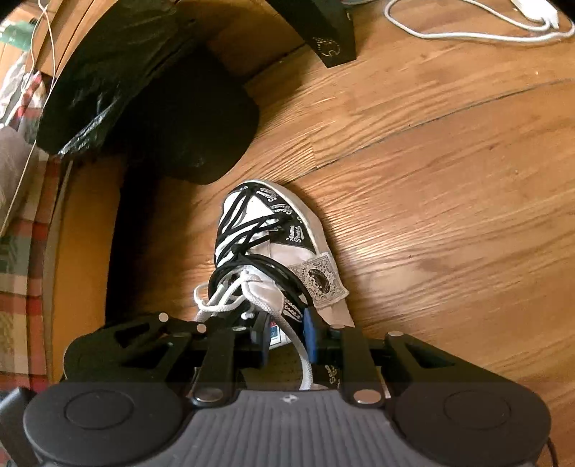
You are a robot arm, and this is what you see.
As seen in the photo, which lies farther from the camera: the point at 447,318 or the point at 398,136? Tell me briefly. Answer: It's the point at 398,136.
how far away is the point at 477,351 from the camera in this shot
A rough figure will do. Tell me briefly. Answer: Roughly 16 centimeters from the viewpoint.
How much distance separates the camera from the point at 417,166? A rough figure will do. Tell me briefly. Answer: 23 centimeters, roughly.
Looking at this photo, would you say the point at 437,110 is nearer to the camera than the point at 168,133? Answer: Yes.
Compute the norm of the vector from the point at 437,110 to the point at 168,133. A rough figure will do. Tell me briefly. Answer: Roughly 32 centimeters.
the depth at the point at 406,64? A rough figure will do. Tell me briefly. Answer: Estimated at 26 centimeters.
